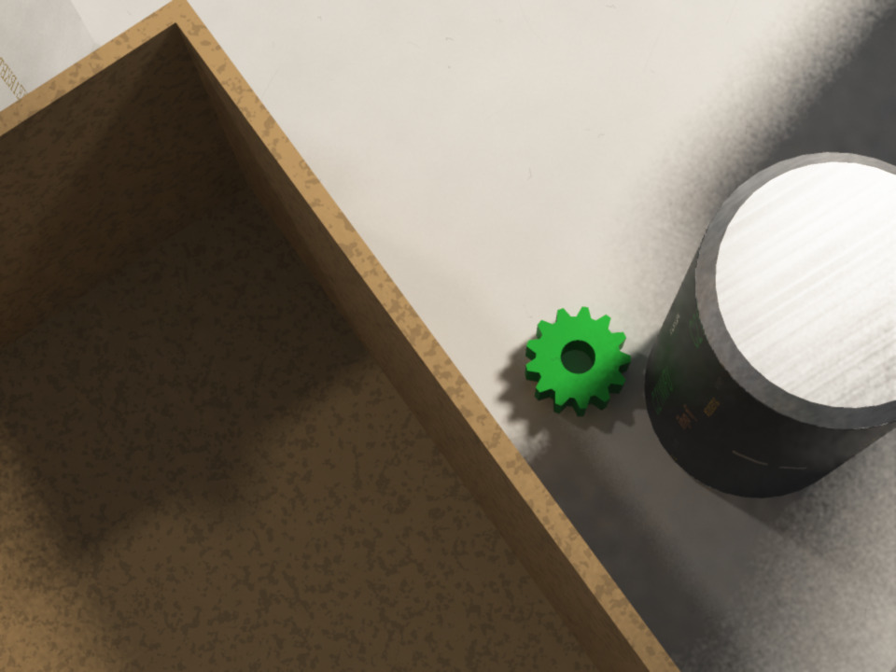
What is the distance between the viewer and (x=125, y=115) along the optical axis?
1.279ft

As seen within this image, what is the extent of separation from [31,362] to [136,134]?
0.100 m

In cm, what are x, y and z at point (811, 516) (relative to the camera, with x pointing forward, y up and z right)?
(45.3, -5.4, 10.9)

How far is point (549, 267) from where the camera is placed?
1.555 feet

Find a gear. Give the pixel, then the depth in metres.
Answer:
(586, 342), 0.454 metres

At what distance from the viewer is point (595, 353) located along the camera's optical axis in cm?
45.3

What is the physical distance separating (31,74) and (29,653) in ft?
0.564

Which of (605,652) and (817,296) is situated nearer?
(817,296)

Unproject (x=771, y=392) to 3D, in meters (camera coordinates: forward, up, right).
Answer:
(0.340, -0.013, 0.073)

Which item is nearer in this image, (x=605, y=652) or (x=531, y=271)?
(x=605, y=652)

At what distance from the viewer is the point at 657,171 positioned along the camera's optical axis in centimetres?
48.1

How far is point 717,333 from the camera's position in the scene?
0.344 meters

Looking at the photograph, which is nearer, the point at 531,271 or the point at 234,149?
the point at 234,149

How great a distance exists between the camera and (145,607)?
0.448 meters

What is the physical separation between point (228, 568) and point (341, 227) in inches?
5.59

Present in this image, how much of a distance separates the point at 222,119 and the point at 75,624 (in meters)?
0.156

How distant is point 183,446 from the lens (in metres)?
0.460

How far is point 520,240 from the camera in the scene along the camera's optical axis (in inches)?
18.75
